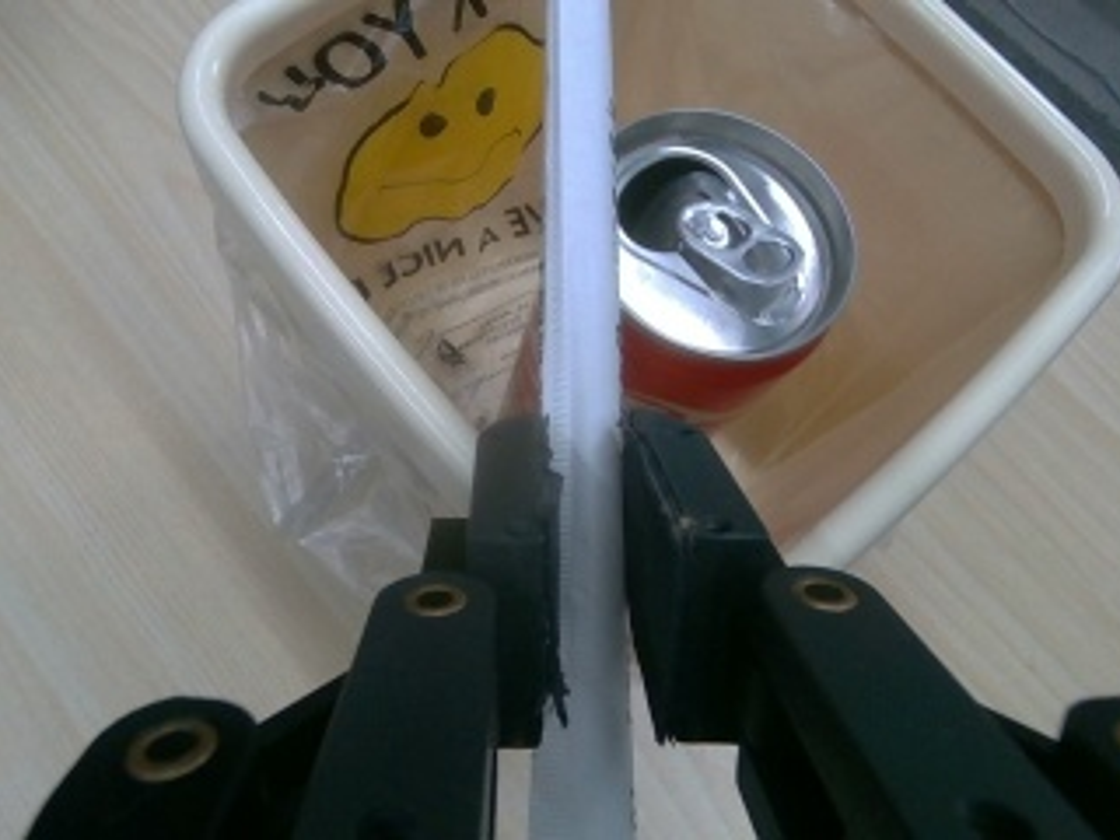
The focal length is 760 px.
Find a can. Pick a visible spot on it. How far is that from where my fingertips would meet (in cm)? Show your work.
Where the fingertips would meet: at (573, 464), depth: about 11.2 cm
Can: at (733, 218), depth: about 14.3 cm
Ahead = object depth - fingertip depth = 14.3 - 11.2 = 3.1 cm
Right of the fingertips: about 3.3 cm
Down from the fingertips: about -4.4 cm
Straight-line distance = sqrt(ahead^2 + right^2 + down^2) = sqrt(3.1^2 + 3.3^2 + (-4.4)^2) = 6.3 cm
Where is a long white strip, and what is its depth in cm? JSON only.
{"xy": [582, 761], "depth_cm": 8.2}
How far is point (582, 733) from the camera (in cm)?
8.3
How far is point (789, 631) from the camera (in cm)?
6.4
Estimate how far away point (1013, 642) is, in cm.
27.9
